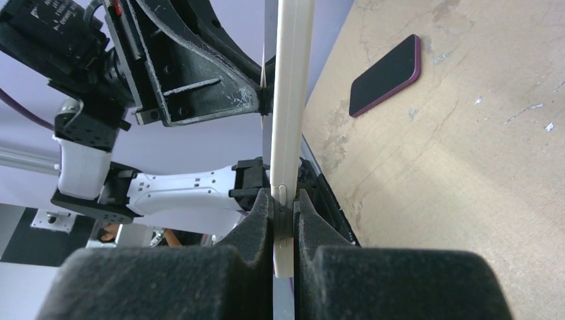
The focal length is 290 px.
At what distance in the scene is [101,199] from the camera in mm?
473

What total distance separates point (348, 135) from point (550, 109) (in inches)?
11.19

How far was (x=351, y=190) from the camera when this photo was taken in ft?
1.460

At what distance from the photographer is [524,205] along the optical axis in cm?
22.6

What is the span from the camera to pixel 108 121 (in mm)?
291

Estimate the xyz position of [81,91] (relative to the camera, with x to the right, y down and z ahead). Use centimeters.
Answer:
(-19.3, -6.9, 26.8)

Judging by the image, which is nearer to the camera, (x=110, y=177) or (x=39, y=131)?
(x=110, y=177)

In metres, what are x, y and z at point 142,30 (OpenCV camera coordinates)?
(-0.094, -0.087, 0.185)

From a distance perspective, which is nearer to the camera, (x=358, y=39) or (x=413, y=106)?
(x=413, y=106)

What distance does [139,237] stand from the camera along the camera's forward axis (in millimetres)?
1235

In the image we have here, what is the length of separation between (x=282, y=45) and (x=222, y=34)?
0.404 feet

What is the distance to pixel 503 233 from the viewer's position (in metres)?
0.236

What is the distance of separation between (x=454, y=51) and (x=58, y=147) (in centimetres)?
83.0

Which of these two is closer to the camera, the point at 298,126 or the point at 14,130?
the point at 298,126

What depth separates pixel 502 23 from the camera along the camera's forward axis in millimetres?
279

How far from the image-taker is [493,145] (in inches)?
10.24

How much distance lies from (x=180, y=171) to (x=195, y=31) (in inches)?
24.93

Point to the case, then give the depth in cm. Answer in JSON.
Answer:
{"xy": [292, 87], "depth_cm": 10.4}
